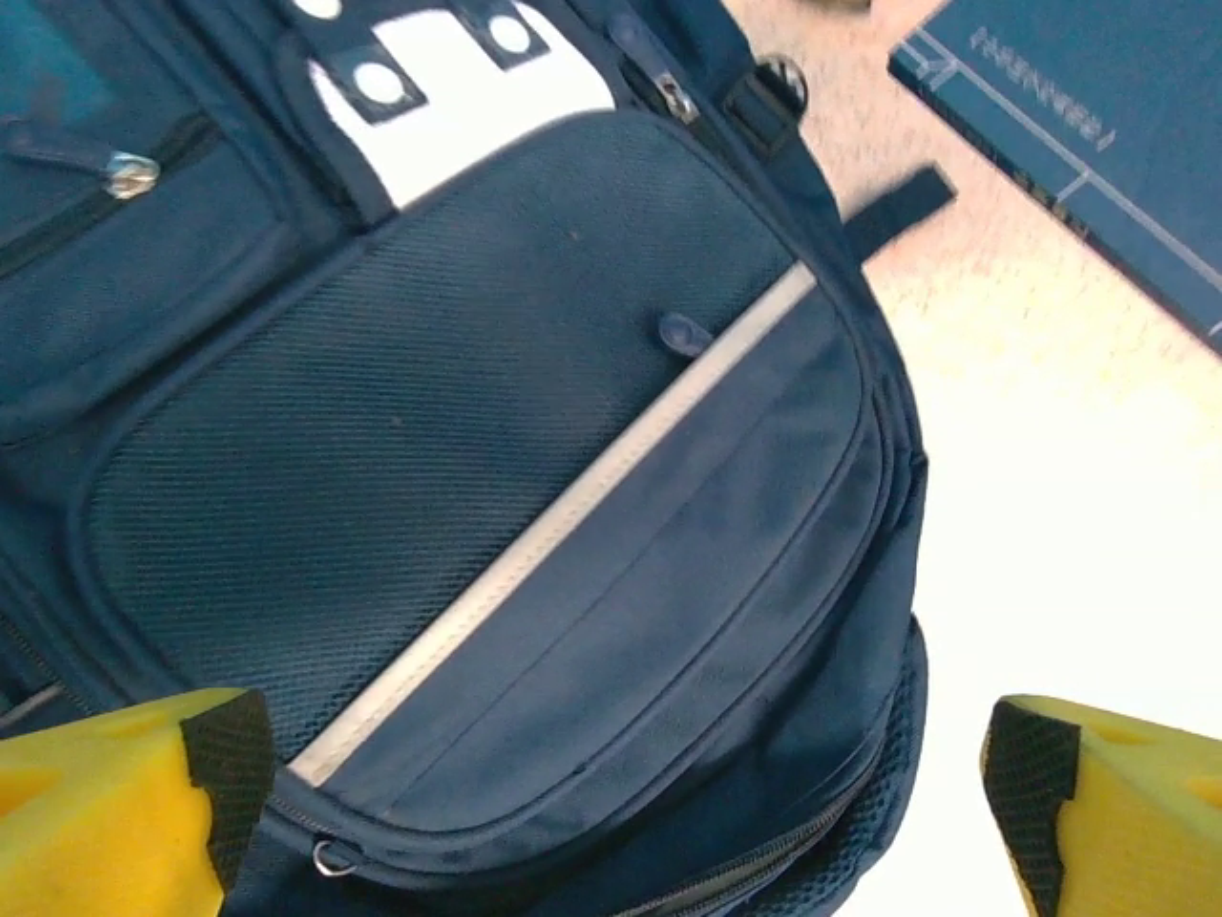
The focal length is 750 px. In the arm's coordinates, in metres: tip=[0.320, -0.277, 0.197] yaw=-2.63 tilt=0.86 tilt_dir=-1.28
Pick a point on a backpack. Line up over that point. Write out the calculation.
Backpack: pixel (573, 383)
Where the gripper would land: (510, 743)
Error right in the picture ≈ 0.013 m
Error up in the picture ≈ 0.107 m
Picture right, in the arm's axes = (cos(yaw), sin(yaw)) = (cos(-2.63), sin(-2.63)) = (-0.872, -0.490)
Picture up, in the arm's axes = (-sin(yaw), cos(yaw)) = (0.490, -0.872)
Move = error right × picture right + error up × picture up = 0.013 × (-0.872, -0.490) + 0.107 × (0.490, -0.872) = (0.041, -0.100) m
New position = tip + move = (0.320, -0.277) + (0.041, -0.100) = (0.361, -0.377) m
Length of the move = √(0.041² + (-0.100)²) = 0.108 m
Already lined up (within 0.02 m)? 0.108 ≥ 0.02, so no
